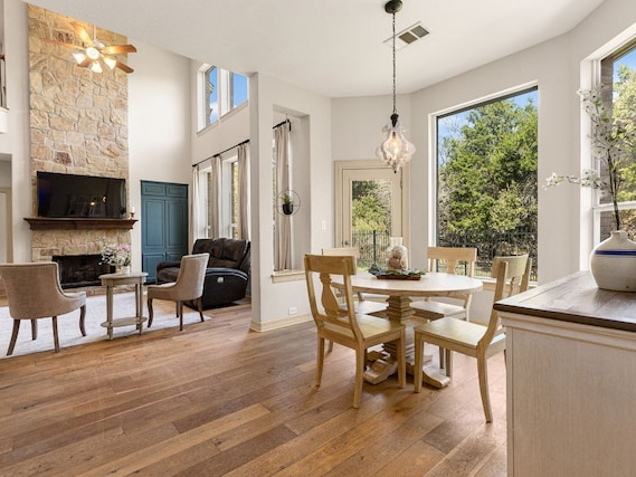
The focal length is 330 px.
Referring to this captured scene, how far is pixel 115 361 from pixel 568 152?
4599 mm

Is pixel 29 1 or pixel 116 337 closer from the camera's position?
pixel 29 1

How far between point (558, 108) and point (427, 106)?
4.92 ft

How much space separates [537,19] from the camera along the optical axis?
9.73 feet

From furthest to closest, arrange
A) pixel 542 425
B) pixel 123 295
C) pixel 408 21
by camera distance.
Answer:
1. pixel 123 295
2. pixel 408 21
3. pixel 542 425

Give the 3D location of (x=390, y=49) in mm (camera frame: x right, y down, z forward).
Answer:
(721, -1889, 3379)

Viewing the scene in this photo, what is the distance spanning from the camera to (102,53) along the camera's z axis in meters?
5.07

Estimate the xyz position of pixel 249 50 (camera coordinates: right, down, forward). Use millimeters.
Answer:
(-692, -1894, 3350)

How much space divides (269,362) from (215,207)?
479cm

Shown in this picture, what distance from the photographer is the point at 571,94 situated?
10.4 ft

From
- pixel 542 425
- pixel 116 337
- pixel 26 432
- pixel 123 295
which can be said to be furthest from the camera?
pixel 123 295

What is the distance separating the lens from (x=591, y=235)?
10.2 feet

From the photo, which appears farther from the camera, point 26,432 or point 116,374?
point 116,374

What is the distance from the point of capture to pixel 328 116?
182 inches

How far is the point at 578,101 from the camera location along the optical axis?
121 inches

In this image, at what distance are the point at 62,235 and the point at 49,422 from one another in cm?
561

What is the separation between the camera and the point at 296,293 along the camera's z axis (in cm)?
417

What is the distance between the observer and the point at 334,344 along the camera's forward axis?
10.9ft

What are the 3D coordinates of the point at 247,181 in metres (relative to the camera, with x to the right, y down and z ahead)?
(-1.25, -1.00, 5.84)

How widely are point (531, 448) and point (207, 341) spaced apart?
3.07m

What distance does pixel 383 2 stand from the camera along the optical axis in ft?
8.68

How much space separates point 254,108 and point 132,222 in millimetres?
4620
